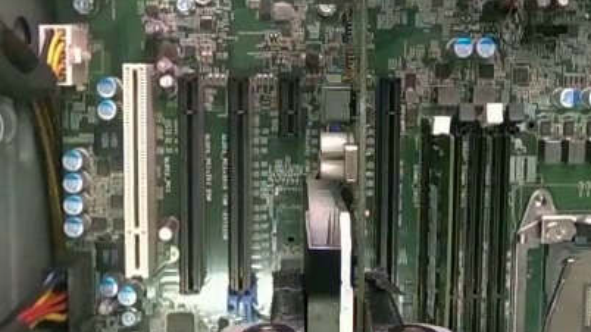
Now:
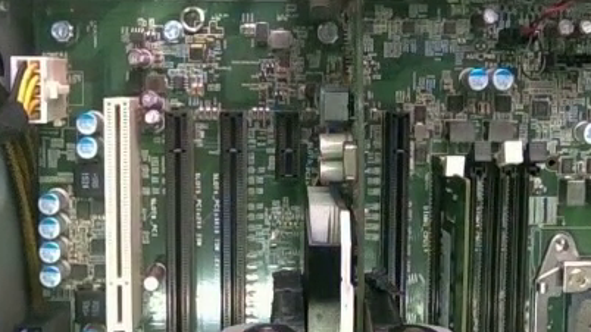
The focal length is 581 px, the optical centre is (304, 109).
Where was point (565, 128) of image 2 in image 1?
[543, 93]
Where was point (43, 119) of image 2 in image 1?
[68, 82]
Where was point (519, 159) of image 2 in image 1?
[500, 119]
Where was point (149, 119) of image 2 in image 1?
[163, 84]
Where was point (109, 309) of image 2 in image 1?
[128, 256]
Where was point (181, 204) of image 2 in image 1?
[192, 162]
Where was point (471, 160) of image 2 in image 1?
[456, 120]
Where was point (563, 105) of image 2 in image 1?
[542, 72]
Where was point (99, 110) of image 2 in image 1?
[117, 76]
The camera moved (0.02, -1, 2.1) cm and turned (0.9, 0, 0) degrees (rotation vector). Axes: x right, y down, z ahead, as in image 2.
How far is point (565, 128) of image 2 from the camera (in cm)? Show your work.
In image 1: (543, 93)
Lens distortion: small
With the camera's turn undone = (543, 93) rotated by (-0.9, 0, 0) degrees = (543, 102)
Shift in y = 102 − 128 = -26 px
Pixels from centre = 102 − 109 = -7 px
Depth = (focal length × move down − pixels from centre × move ahead) ÷ shift = (581 × (-1) − (-7) × 2.1) ÷ (-26) = (-581 − (-14.7)) ÷ (-26) = -566.3 ÷ (-26) = 21.8 cm
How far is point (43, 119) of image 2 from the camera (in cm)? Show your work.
In image 1: (68, 82)
Lens distortion: small
With the camera's turn undone = (68, 82) rotated by (-0.9, 0, 0) degrees = (68, 91)
Shift in y = 91 − 119 = -28 px
Pixels from centre = 91 − 109 = -18 px
Depth = (focal length × move down − pixels from centre × move ahead) ÷ shift = (581 × (-1) − (-18) × 2.1) ÷ (-28) = (-581 − (-37.8)) ÷ (-28) = -543.2 ÷ (-28) = 19.4 cm
